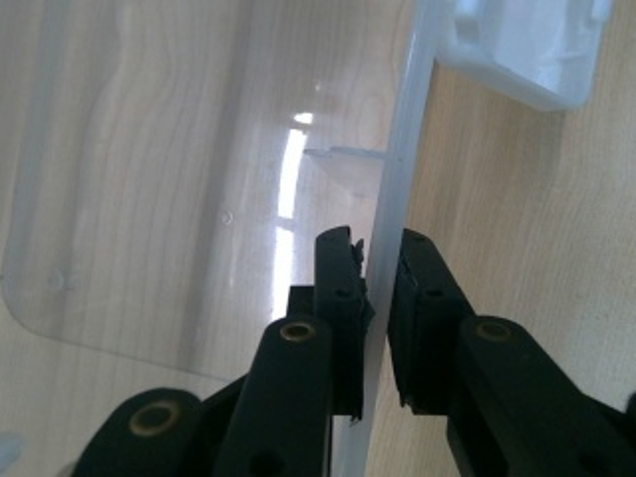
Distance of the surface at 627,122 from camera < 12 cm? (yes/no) no
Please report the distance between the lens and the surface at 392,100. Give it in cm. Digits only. 18.6
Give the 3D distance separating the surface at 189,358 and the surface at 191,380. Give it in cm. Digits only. 1.0
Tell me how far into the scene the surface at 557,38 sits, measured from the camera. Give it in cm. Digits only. 11.2
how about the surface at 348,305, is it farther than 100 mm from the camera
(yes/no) no
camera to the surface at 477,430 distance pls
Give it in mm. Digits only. 67
